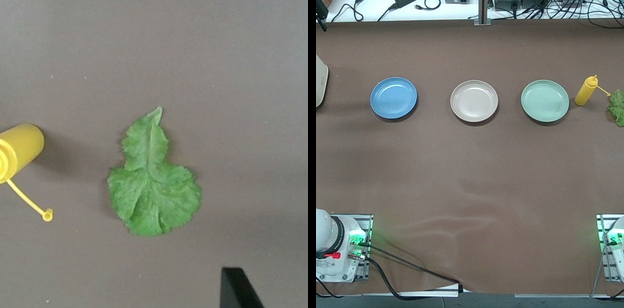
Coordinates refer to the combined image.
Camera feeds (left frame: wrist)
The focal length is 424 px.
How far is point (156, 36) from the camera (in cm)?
54.0
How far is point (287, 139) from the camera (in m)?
0.555
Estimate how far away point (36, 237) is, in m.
0.578
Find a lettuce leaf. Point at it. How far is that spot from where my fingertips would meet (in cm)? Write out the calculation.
Where the fingertips would meet: at (100, 277), depth ≈ 16.4 cm
Lettuce leaf: at (153, 179), depth ≈ 55.2 cm
Forward = object depth - fingertip depth = 55.2 - 16.4 = 38.8 cm
Right of the fingertips ≈ 4.4 cm
Down from the fingertips ≈ 1.4 cm
Total distance = sqrt(forward^2 + right^2 + down^2) = sqrt(38.8^2 + 4.4^2 + 1.4^2) = 39.1 cm
